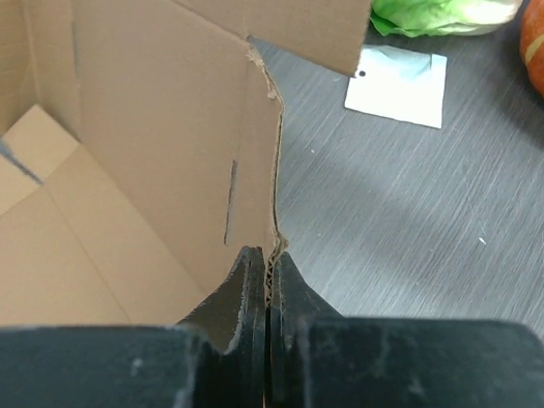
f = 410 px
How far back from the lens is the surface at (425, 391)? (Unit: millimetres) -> 30 mm.
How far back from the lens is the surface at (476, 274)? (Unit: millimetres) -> 393 mm.
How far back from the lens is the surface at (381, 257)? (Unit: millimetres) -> 397 mm.
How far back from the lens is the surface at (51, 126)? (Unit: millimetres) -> 396 mm.
